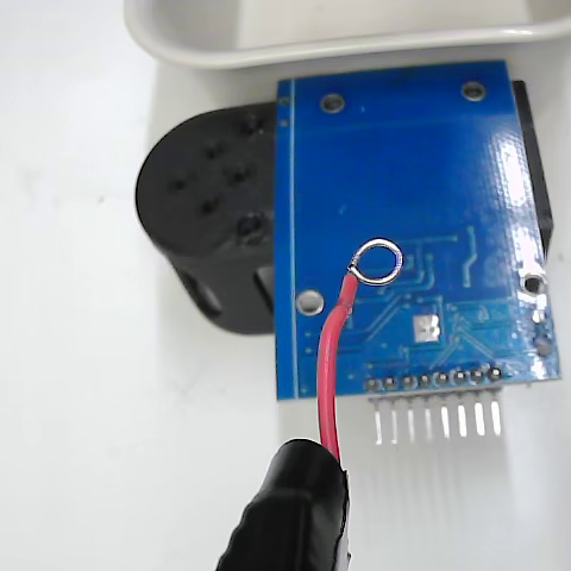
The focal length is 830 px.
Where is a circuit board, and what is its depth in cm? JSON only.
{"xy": [408, 157], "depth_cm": 27.6}
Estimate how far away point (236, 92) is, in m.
0.319
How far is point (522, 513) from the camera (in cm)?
30.0
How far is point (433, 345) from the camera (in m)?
0.247
